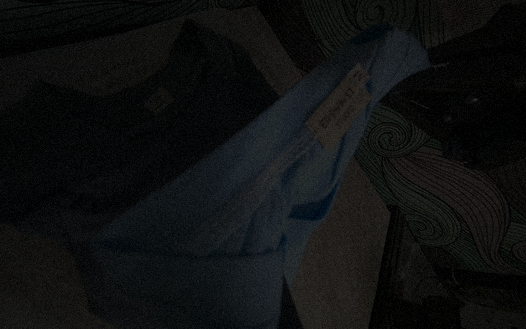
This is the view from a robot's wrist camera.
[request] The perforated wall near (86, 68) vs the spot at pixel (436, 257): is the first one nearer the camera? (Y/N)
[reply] Y
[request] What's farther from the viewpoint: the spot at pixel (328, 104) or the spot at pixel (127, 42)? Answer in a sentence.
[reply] The spot at pixel (127, 42) is the farther one.
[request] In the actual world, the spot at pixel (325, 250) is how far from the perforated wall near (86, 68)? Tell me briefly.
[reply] Looks like 45.0 centimetres.
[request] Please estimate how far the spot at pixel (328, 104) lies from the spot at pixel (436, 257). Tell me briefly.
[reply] Approximately 89.7 centimetres.
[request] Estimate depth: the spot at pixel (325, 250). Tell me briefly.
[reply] 39.3 centimetres from the camera.
